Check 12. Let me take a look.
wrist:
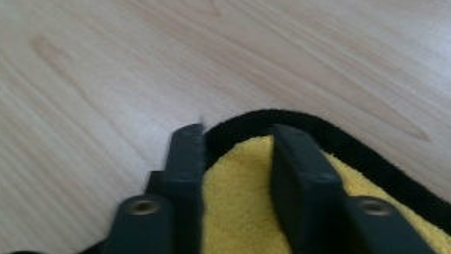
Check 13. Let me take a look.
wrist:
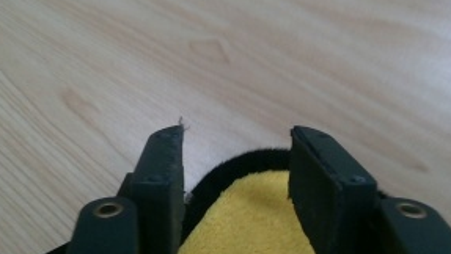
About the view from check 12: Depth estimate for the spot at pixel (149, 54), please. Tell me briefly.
136 mm or so.
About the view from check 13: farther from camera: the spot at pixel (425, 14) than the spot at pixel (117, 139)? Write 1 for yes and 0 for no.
1
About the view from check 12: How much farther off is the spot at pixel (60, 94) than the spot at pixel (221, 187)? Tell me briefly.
32 mm behind.
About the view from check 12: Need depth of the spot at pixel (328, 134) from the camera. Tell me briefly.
The spot at pixel (328, 134) sits about 114 mm away.
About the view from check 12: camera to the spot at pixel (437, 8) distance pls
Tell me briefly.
Depth: 152 mm.
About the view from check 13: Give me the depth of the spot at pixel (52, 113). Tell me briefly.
150 mm from the camera.
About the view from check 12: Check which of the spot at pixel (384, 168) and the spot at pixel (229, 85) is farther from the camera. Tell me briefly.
It would be the spot at pixel (229, 85).
